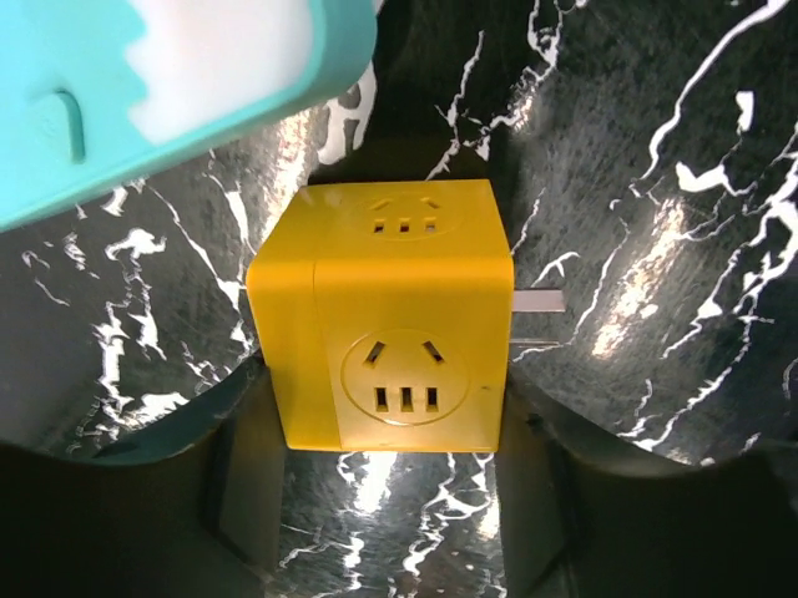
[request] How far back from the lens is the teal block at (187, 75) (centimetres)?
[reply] 9.5
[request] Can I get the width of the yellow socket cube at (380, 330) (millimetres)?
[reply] 59
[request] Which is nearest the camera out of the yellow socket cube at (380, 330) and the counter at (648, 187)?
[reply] yellow socket cube
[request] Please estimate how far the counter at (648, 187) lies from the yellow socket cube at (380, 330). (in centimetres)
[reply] 9.9
